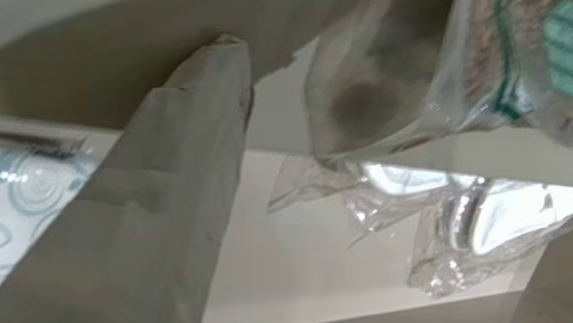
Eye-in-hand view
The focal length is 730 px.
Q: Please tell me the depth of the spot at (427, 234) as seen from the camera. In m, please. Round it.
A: Maybe 0.64 m.
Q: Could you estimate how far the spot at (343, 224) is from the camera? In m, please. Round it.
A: Approximately 0.55 m.
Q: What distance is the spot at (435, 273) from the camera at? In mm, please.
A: I'd say 682 mm.
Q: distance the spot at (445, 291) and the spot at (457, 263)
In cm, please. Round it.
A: roughly 3 cm
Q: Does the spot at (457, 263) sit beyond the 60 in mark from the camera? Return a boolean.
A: false
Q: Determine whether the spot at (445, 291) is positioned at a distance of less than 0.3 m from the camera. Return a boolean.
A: false
